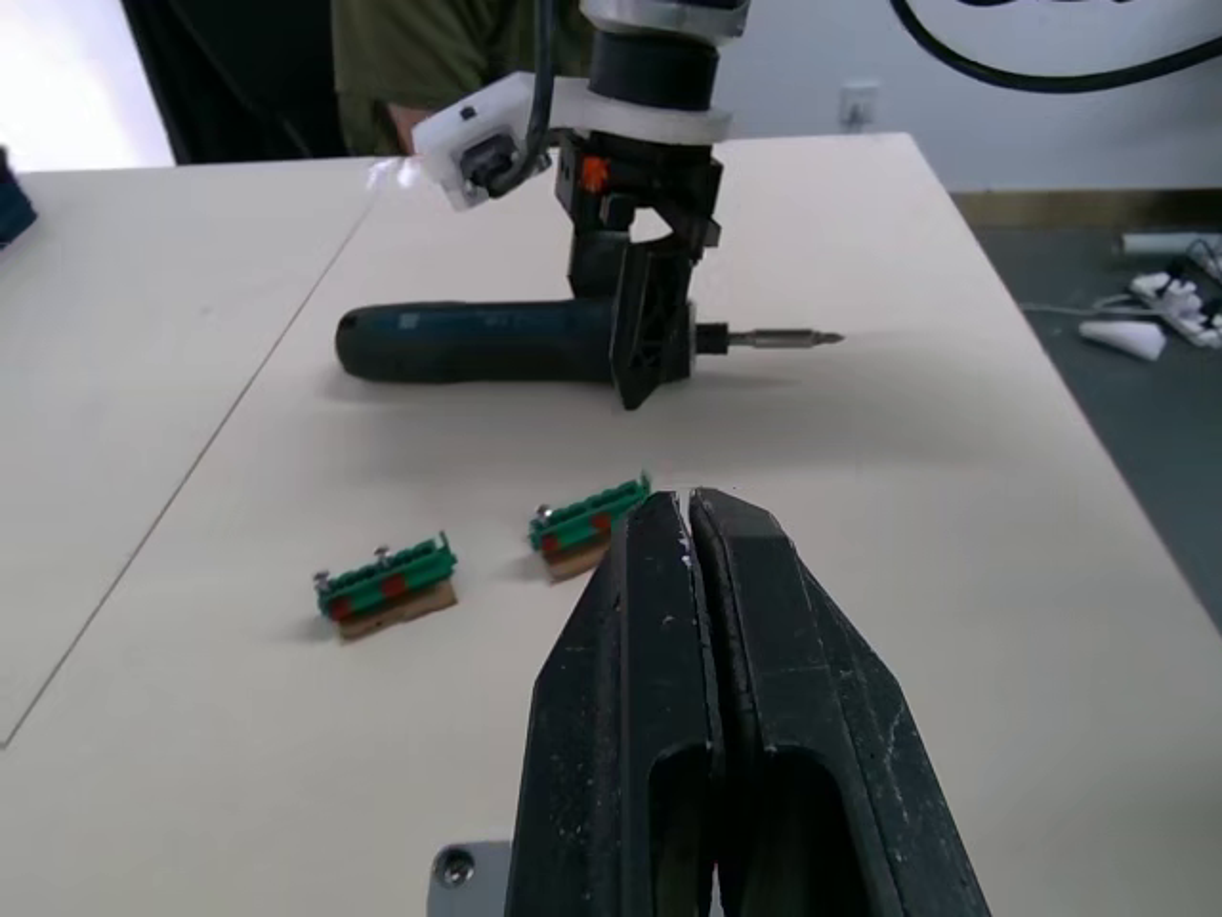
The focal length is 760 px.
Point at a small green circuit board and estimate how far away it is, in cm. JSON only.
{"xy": [367, 591], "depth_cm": 26.2}
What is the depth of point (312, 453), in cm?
34.1
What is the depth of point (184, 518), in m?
0.31
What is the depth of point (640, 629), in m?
0.07
